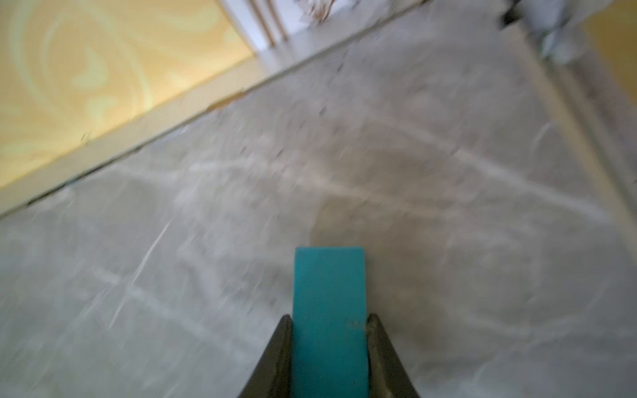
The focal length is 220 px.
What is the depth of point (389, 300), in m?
0.10
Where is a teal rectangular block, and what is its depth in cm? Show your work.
Pixel: (323, 354)
Edge pixels: (292, 322), (365, 322)
Size in the image = 365 - 292 = 73 px
Real size: about 2.7 cm
Depth = focal length * real size / size in the image = 220 * 2.7 / 73 = 8.1 cm
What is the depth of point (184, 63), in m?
0.15
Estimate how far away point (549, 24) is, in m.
0.13
